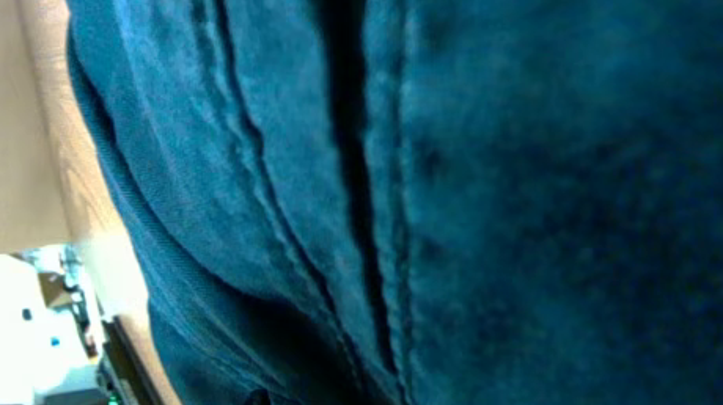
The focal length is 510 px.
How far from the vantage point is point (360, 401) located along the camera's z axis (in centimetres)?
8.6

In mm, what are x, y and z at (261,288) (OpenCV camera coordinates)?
(-19, 16, 95)

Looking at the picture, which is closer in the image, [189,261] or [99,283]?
[189,261]

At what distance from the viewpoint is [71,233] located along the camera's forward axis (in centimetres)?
80.3

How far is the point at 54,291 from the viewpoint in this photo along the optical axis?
1910mm

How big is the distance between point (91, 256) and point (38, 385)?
213.7 centimetres

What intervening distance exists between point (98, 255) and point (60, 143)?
0.588 ft

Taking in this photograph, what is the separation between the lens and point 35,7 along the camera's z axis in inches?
20.87

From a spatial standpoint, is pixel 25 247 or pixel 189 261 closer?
pixel 189 261

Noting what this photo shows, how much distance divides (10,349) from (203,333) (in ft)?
8.430

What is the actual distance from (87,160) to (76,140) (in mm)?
49

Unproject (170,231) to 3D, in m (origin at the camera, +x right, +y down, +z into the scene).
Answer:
(-0.046, 0.007, 0.119)

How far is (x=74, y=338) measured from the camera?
225.0 centimetres

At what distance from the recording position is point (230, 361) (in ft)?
0.373

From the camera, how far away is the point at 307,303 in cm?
8.8

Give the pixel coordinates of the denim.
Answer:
(517,182)

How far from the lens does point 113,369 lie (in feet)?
1.517
